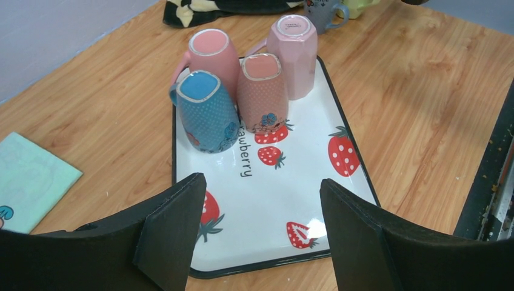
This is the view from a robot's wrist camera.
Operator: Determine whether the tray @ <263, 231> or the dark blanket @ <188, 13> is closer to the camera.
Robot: The tray, by the look of it.
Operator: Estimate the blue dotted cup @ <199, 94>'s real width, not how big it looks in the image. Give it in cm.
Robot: Probably around 7.3 centimetres.
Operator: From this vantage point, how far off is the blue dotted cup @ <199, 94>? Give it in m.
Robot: It's roughly 0.319 metres from the lens.
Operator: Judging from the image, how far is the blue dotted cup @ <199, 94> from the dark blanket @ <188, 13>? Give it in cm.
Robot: That's roughly 33.3 centimetres.
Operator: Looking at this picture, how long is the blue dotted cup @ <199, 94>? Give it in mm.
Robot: Maybe 118 millimetres.
